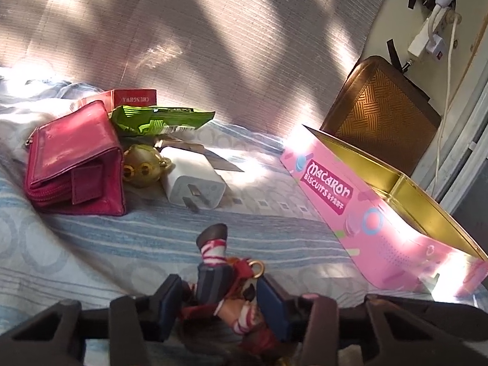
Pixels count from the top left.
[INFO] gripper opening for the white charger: 2.1in
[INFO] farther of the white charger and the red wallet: The white charger
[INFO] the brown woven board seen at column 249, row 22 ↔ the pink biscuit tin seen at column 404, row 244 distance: 14.0in
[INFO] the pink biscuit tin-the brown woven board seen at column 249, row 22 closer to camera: The pink biscuit tin
